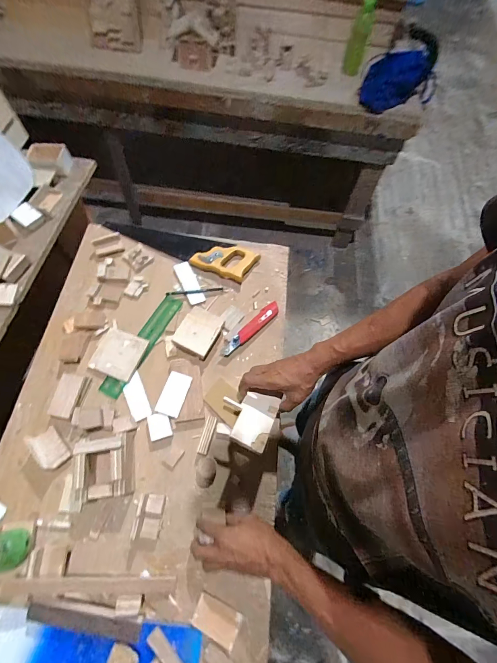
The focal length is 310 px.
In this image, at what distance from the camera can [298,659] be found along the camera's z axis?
1011 millimetres

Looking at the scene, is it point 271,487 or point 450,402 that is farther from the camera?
point 271,487

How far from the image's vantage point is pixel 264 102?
1.172 m

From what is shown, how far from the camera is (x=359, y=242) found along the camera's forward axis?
1786 millimetres

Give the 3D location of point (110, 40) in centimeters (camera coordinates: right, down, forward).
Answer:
(-56.1, -118.5, 127.2)

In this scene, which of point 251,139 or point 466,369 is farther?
point 251,139

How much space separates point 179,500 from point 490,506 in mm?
497

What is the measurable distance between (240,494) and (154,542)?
164 millimetres

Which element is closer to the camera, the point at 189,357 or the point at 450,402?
the point at 450,402

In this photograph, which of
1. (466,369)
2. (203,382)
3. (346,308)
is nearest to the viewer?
(466,369)

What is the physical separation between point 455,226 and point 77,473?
87.16 inches

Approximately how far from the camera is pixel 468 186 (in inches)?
79.98

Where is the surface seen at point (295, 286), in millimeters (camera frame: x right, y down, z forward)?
(256, -243, 1685)

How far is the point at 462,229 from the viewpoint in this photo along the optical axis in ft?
6.115

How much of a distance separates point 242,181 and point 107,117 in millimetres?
637

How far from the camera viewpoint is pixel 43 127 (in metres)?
1.403

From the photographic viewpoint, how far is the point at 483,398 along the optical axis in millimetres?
220

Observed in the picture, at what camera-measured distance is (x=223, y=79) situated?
3.927 feet

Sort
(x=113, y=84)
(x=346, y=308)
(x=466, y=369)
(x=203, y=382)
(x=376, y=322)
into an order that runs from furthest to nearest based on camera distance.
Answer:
(x=346, y=308) > (x=113, y=84) > (x=203, y=382) > (x=376, y=322) > (x=466, y=369)

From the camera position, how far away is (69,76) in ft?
3.929

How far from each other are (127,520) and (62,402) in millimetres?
246

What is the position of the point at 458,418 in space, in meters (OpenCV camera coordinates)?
(0.159, 0.066, 0.236)

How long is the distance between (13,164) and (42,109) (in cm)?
83.8
